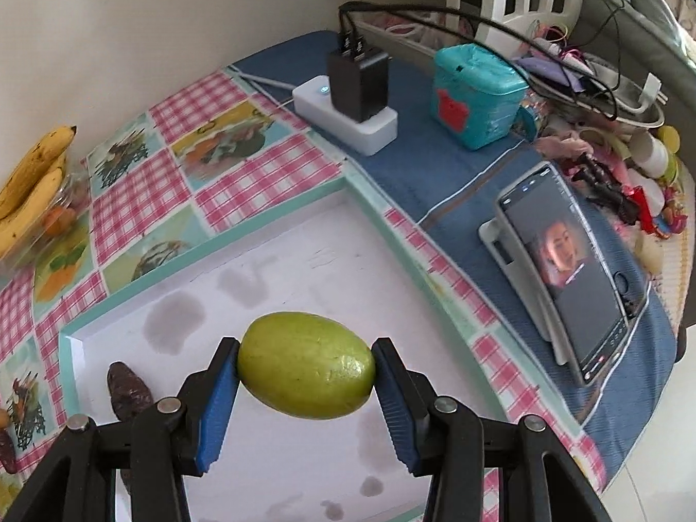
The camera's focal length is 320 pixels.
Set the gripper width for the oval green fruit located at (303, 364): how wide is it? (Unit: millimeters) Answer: 48 millimeters
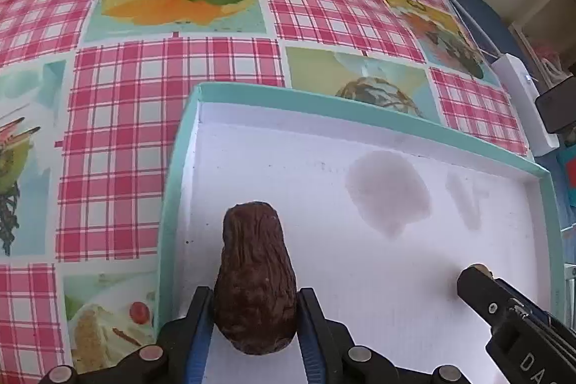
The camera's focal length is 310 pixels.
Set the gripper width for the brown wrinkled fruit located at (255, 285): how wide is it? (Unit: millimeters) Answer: 27 millimeters
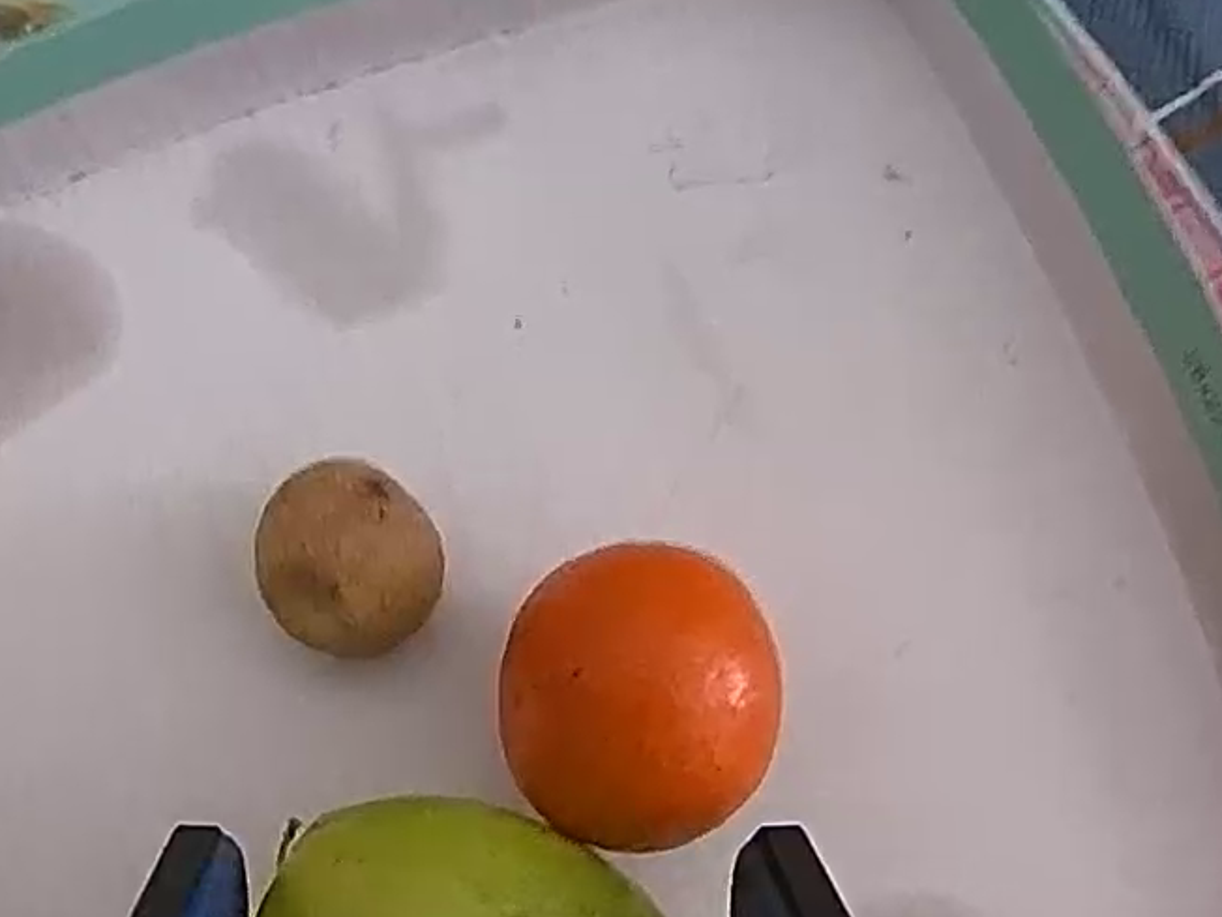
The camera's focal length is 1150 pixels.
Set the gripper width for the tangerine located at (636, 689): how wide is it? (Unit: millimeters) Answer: 32 millimeters
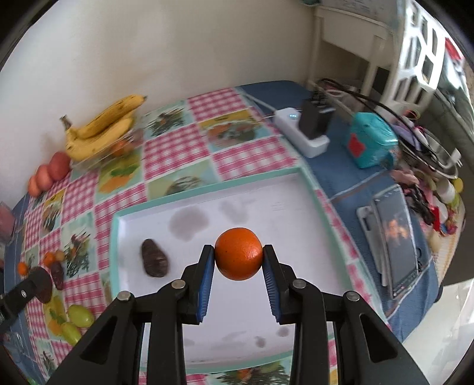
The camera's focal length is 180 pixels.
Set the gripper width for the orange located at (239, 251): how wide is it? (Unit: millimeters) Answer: 30 millimeters
